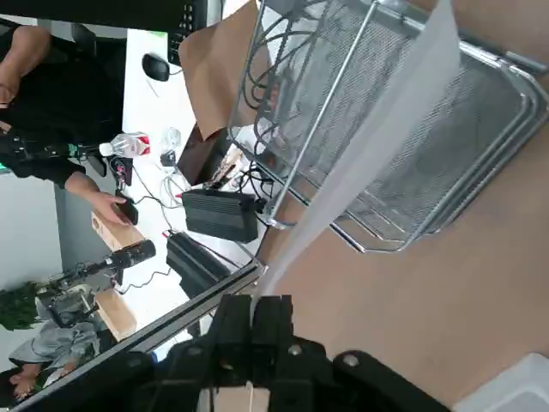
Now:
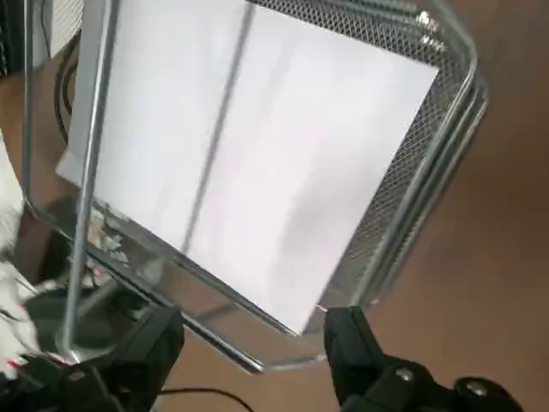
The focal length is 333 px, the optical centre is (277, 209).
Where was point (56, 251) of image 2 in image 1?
[209, 163]
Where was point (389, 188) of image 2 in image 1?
[460, 163]
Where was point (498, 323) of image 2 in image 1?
[522, 261]
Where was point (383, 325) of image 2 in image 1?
[439, 250]
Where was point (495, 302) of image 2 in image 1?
[524, 247]
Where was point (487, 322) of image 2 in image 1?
[514, 259]
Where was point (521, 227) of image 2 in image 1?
out of view
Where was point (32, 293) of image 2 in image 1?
[179, 189]
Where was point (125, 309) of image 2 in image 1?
[252, 211]
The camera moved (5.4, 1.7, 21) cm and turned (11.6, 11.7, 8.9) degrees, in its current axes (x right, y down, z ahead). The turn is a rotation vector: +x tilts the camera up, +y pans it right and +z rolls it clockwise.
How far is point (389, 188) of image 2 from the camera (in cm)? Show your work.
Same point in image 1: (460, 163)
Lens distortion: small
Corrected for the turn = (460, 163) rotated by (-11.6, -11.7, -8.9) degrees = (374, 212)
Disparity in y = 212 - 188 = 24 px
Pixels from centre = 212 - 209 = 3 px
Depth = (focal length · move down - pixels from centre · move ahead) / disparity = (333 · 1.7 - 3 · 21) / 24 = (566.1 - 63) / 24 = 503.1 / 24 = 21.0 cm
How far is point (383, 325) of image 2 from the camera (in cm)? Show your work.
Same point in image 1: (439, 250)
Lens distortion: small
Corrected for the turn = (439, 250) rotated by (-11.6, -11.7, -8.9) degrees = (375, 295)
Disparity in y = 295 - 325 = -30 px
Pixels from centre = 295 - 209 = 86 px
Depth = (focal length · move down - pixels from centre · move ahead) / disparity = (333 · 1.7 - 86 · 21) / (-30) = (566.1 - 1806) / (-30) = -1239.9 / (-30) = 41.3 cm
